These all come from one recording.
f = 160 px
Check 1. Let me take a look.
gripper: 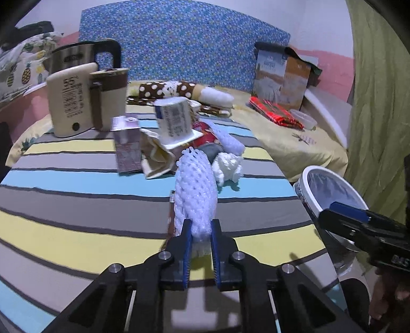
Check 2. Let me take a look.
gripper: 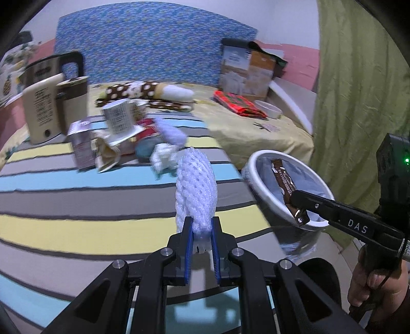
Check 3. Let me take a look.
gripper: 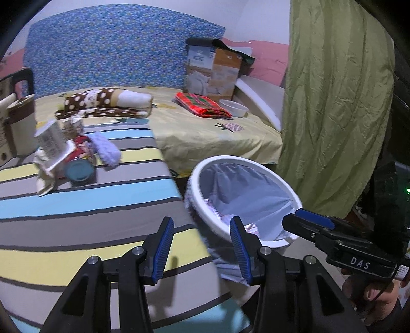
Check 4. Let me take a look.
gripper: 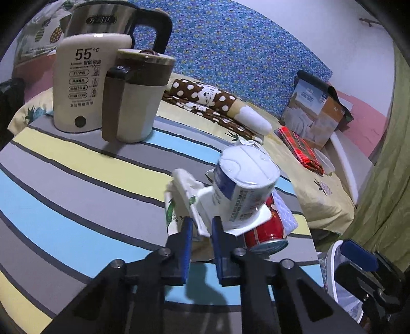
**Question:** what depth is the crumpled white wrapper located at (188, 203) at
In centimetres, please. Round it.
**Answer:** 13

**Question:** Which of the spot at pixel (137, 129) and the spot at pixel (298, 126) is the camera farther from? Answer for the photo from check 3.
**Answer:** spot at pixel (298, 126)

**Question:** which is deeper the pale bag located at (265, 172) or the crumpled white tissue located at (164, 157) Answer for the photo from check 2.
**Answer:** pale bag

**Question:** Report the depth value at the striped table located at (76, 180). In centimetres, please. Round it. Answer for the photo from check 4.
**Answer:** 14

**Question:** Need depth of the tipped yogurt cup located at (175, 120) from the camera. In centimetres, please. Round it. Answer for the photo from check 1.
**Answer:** 21

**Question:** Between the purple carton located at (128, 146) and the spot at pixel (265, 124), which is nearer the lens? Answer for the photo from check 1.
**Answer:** purple carton located at (128, 146)

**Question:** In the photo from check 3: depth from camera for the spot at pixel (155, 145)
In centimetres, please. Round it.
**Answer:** 34

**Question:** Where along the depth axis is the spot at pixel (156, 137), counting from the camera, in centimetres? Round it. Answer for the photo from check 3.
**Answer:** 54

